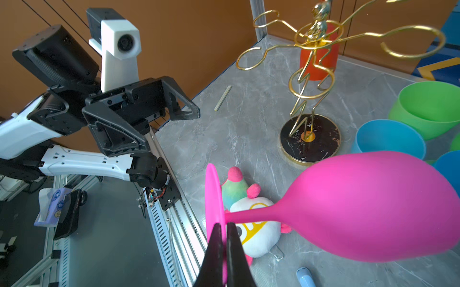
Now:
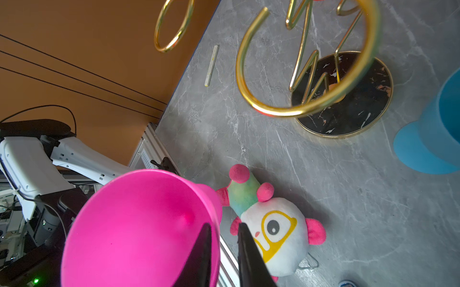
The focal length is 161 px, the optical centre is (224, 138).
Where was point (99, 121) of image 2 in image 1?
hidden
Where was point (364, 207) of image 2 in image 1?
hidden
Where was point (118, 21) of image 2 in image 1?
[164, 43]
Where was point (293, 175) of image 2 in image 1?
[273, 186]
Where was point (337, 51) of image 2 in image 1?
[312, 112]
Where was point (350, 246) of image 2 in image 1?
[307, 241]
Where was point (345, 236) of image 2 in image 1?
hidden
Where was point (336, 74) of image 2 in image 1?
[310, 125]
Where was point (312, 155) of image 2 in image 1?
[289, 174]
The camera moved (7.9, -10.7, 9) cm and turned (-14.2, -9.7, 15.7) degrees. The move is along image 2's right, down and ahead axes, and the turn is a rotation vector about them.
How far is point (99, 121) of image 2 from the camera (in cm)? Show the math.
In image 1: hidden, so can't triangulate
Estimated depth ≈ 60.2 cm
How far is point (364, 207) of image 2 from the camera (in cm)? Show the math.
In image 1: hidden, so can't triangulate
Estimated depth ≈ 26.3 cm
